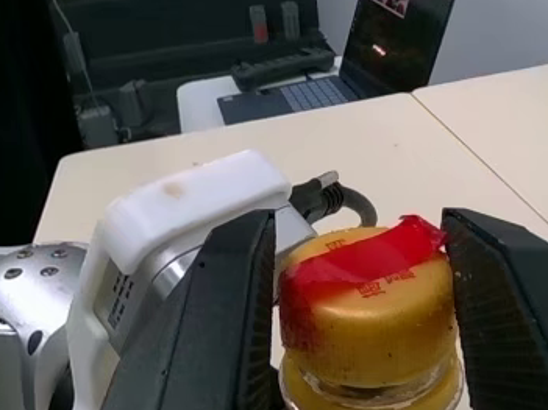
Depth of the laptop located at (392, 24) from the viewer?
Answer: 0.996 m
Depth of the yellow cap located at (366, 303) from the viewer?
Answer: 0.092 m
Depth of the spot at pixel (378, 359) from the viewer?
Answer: 0.091 m
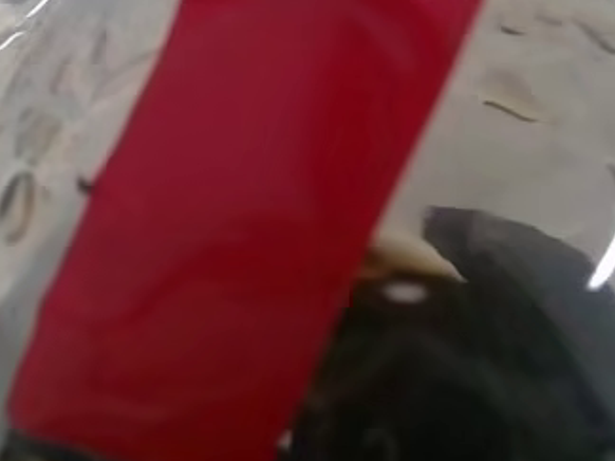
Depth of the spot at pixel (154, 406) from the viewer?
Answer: 0.078 m
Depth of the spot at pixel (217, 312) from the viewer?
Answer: 0.087 m
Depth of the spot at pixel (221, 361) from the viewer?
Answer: 0.082 m
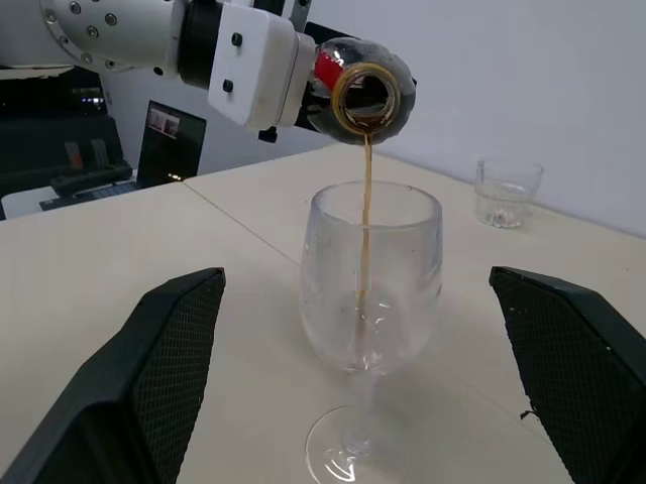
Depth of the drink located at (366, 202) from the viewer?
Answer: 0.188 m
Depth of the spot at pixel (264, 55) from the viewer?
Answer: 0.164 m
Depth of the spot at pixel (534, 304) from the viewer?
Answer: 0.085 m
